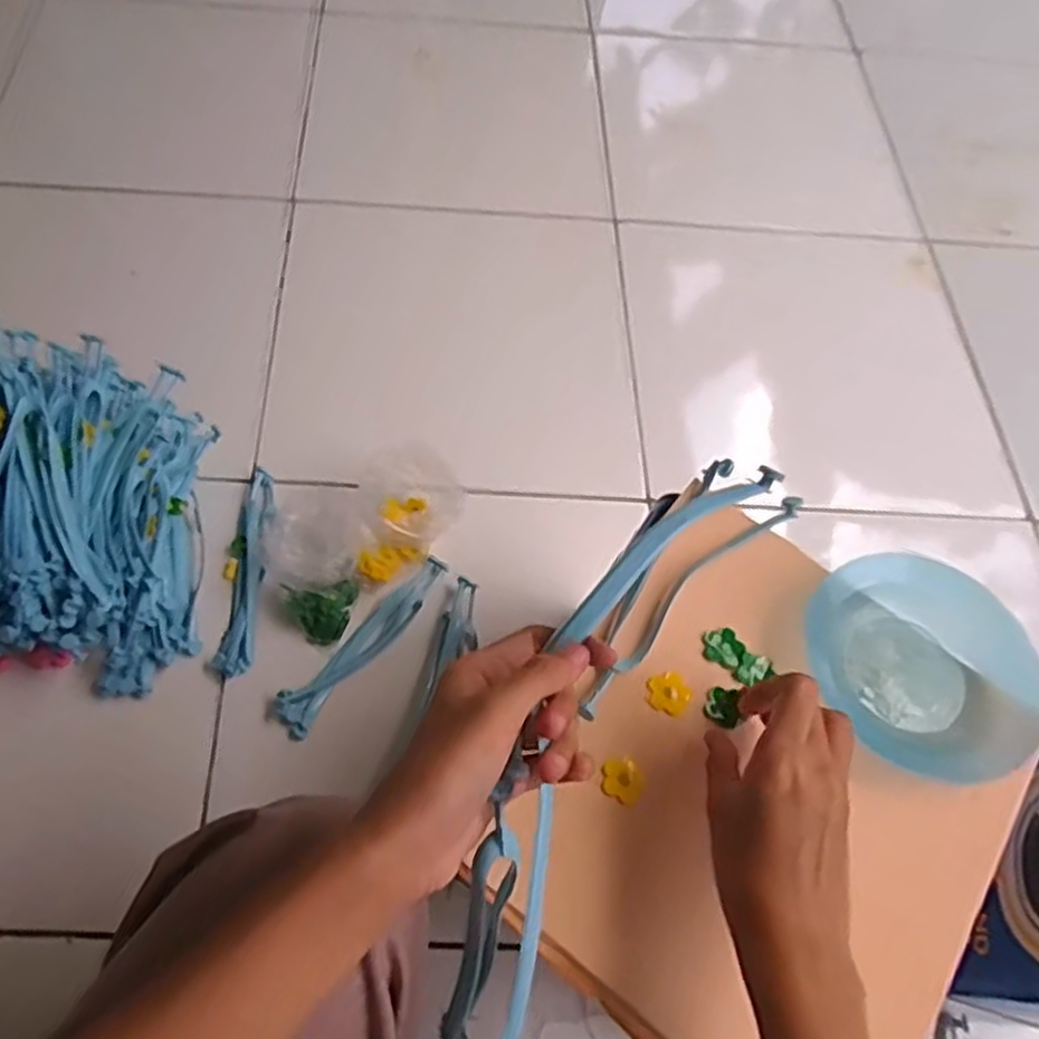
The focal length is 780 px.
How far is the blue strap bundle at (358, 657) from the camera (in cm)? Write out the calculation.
Edges: (437, 559), (283, 724)
Physical size ≈ 20.3 cm
Size in pixels = √((437 − 283)² + (724 − 559)²) = 226 px
Depth = focal length × physical size / size in pixels = 780 × 20.3 / 226 = 70.1 cm
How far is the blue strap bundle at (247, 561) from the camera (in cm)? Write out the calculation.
Edges: (264, 471), (227, 679)
Physical size ≈ 19.4 cm
Size in pixels = √((264 − 227)² + (679 − 471)²) = 211 px
Depth = focal length × physical size / size in pixels = 780 × 19.4 / 211 = 71.7 cm
